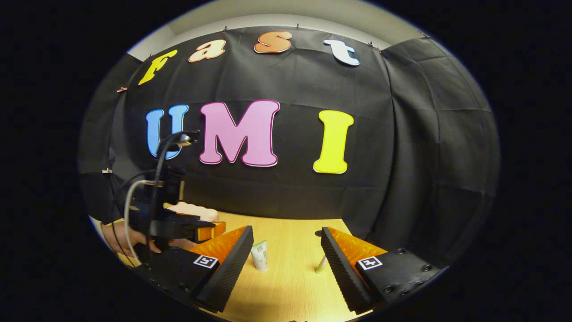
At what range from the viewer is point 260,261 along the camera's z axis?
303 mm

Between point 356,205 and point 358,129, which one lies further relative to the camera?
point 356,205

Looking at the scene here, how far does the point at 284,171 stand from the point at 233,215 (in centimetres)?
40.4

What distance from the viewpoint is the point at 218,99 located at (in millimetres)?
530

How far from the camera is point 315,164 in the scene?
0.607 meters

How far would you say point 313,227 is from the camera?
62.3 cm

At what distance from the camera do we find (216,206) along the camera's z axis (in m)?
0.679

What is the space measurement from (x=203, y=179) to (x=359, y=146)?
2.530ft

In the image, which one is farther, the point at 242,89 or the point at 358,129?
the point at 358,129

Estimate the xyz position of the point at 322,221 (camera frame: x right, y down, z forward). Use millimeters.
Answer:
(187, 333, 682)

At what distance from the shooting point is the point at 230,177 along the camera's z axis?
617 millimetres

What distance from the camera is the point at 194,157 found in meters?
0.584

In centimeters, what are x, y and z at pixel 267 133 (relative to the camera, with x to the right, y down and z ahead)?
(-7.6, -14.2, 56.6)

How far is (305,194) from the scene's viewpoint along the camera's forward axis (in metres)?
0.646

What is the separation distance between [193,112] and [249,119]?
296mm

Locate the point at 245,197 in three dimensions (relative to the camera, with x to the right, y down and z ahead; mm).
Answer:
(-197, 174, 651)

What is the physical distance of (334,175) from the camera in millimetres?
622

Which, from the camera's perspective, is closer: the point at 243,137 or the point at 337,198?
the point at 243,137

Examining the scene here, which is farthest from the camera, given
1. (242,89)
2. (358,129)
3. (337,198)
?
(337,198)

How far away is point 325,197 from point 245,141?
0.460 metres

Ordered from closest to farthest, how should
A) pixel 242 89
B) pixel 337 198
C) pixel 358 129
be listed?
pixel 242 89 → pixel 358 129 → pixel 337 198

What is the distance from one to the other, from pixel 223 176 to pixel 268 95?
0.463 metres

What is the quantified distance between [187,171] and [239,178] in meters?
0.292
